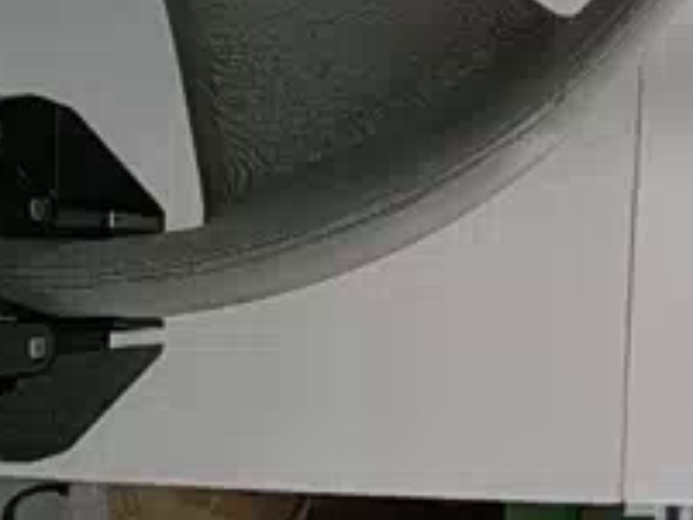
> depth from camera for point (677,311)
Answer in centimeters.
The estimated depth of point (677,311) from the camera is 41.4 centimeters.
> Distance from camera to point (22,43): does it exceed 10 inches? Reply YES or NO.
YES
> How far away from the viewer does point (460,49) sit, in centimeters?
The estimated depth of point (460,49) from the camera is 15.0 centimeters.
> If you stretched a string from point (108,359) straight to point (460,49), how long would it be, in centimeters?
The actual distance between point (108,359) and point (460,49) is close to 8.9 centimeters.
